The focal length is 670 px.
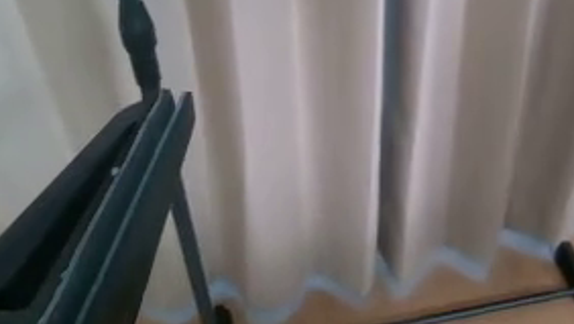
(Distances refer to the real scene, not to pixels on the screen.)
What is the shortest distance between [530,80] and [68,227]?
3.720ft

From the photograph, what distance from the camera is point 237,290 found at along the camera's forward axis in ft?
4.549

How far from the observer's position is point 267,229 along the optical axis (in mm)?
1236

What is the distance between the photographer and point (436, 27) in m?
0.979

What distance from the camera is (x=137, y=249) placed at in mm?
172

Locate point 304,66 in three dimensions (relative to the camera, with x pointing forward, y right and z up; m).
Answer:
(1.061, 0.030, 0.152)

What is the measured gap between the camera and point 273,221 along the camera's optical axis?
123.7 cm

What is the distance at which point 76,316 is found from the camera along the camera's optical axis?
14.2 cm

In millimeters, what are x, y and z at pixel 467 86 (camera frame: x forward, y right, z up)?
(1109, 308, 129)

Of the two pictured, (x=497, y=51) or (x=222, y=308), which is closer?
(x=497, y=51)

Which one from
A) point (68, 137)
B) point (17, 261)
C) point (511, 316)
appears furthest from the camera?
point (511, 316)

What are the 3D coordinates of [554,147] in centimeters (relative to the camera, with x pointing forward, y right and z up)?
(125.3, 52.4, 2.8)

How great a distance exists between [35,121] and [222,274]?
1.604 feet

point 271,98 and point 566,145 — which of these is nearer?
point 271,98

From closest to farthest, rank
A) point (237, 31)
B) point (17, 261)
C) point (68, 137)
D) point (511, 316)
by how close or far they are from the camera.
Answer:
point (17, 261), point (237, 31), point (68, 137), point (511, 316)

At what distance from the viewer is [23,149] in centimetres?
108.9

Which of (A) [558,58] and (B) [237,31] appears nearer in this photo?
(B) [237,31]

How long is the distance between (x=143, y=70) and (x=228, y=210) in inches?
20.23

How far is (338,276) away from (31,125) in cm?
66.5

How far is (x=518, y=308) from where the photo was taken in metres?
1.374

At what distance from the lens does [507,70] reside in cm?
104.1

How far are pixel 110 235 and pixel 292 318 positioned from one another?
1288 millimetres

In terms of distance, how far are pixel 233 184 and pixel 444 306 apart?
22.09 inches
